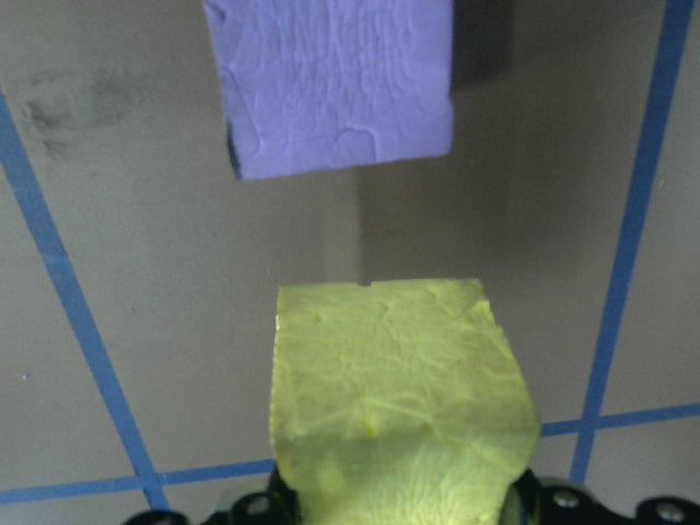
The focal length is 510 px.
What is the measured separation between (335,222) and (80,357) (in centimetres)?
13.1

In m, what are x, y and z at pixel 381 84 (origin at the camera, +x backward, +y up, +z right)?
(-0.123, 0.043, 0.006)

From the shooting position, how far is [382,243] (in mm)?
211

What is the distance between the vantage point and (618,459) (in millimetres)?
294

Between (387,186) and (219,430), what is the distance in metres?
0.15

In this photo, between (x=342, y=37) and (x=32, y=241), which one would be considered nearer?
(x=342, y=37)

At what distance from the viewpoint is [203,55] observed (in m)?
0.17

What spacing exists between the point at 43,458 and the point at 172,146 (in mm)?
184

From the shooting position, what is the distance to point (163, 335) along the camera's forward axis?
0.22 meters

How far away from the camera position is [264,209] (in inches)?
7.83

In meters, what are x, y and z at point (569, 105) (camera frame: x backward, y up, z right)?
(-0.189, 0.058, 0.080)

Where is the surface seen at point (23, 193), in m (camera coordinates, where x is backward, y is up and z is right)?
(-0.188, 0.026, -0.123)

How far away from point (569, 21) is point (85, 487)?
1.022 ft

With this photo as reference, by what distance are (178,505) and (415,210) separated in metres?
0.21

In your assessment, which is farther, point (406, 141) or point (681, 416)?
point (681, 416)

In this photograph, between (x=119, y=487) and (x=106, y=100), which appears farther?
(x=119, y=487)

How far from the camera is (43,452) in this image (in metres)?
0.25

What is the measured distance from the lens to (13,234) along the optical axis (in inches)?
7.69

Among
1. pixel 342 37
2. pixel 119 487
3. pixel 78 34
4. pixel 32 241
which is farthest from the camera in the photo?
pixel 119 487

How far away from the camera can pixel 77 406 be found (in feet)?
0.79

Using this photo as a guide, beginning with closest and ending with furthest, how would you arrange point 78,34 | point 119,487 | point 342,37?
point 342,37, point 78,34, point 119,487

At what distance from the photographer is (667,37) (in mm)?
179

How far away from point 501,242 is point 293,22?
0.442 feet
